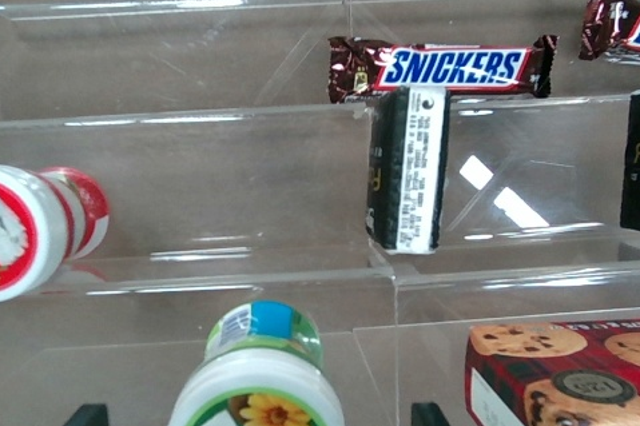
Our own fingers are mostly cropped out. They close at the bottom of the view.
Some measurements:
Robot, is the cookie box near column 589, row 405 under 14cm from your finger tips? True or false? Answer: true
